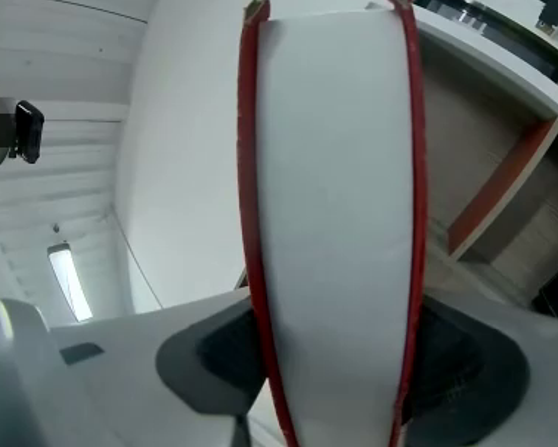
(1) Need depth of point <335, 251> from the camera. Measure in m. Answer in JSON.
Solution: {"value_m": 0.080}
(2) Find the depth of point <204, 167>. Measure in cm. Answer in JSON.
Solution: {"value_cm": 80.7}
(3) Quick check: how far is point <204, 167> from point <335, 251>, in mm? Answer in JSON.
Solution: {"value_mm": 812}
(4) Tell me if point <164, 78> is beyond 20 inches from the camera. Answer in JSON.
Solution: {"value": true}
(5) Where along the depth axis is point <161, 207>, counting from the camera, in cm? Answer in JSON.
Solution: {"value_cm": 115.6}
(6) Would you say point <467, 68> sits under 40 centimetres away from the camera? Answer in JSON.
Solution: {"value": true}
